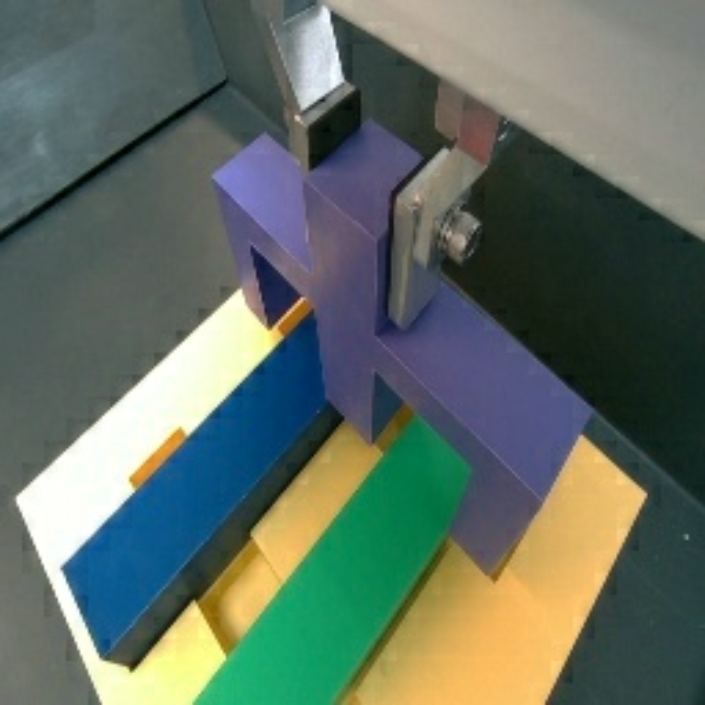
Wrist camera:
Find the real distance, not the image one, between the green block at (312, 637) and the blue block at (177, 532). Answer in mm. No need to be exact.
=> 68 millimetres
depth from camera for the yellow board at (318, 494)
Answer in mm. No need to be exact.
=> 218 millimetres
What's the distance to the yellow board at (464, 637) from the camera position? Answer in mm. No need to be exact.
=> 190 millimetres
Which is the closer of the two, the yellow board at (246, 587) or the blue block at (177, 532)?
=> the blue block
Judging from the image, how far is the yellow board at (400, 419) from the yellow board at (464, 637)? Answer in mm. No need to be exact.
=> 85 millimetres
